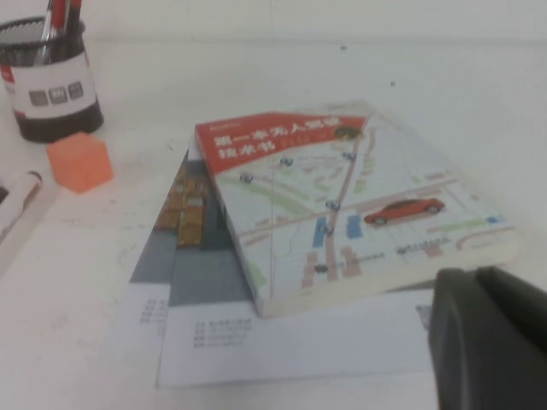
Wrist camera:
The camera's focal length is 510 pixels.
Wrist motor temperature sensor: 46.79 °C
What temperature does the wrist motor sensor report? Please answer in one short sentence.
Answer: The wrist motor sensor reports a temperature of 46.79 °C.
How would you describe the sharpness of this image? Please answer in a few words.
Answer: Slightly soft and blurry
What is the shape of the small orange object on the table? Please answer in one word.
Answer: Cube
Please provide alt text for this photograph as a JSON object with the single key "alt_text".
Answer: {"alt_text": "A book with a map-like cover rests on printed sheets on a white table, near a small orange block and a dark container of pens."}
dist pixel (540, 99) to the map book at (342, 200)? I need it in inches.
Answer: 12.5
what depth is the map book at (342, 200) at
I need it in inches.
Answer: 14.9
